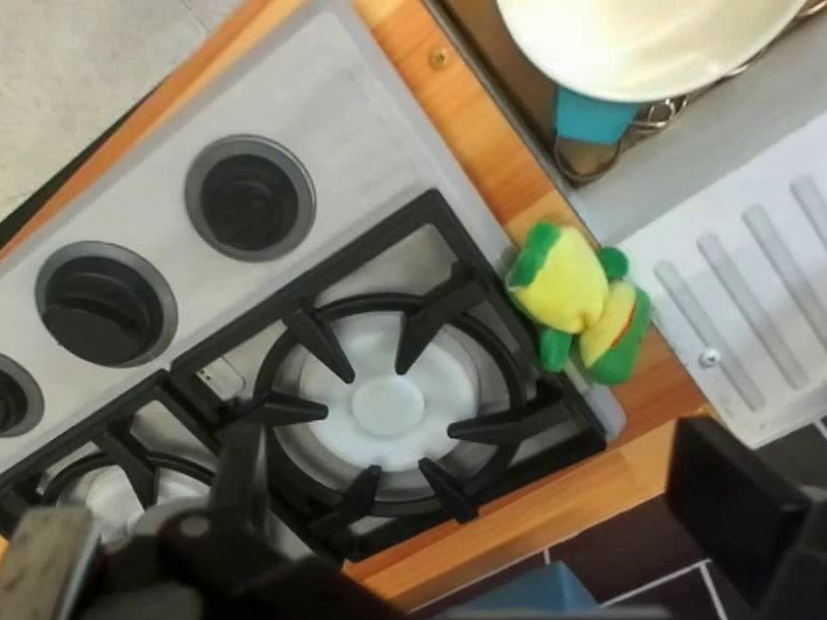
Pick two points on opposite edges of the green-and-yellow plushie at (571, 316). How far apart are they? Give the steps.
Actual size ~ 4.8 cm
Opposite edges: (553, 371), (594, 250)
Size in the image = sqrt((594 - 553)**2 + (371 - 250)**2) = 128 px
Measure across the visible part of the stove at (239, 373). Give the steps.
Actual size ~ 20.5 cm
Opposite edges: (88, 190), (384, 547)
Size in the image = sqrt((384 - 88)**2 + (547 - 190)**2) = 464 px
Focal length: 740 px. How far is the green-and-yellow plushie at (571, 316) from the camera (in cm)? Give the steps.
Distance from the camera = focal length * actual size / size in the image = 740 * 4.8 / 128 = 27.8 cm
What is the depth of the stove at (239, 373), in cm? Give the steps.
Distance from the camera = focal length * actual size / size in the image = 740 * 20.5 / 464 = 32.7 cm
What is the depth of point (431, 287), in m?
0.286
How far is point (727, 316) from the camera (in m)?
0.303
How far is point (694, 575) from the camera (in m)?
0.314
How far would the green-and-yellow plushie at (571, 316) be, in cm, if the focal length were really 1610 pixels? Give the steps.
Distance from the camera = focal length * actual size / size in the image = 1610 * 4.8 / 128 = 60.4 cm
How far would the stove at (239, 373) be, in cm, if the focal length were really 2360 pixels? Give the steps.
Distance from the camera = focal length * actual size / size in the image = 2360 * 20.5 / 464 = 104.3 cm
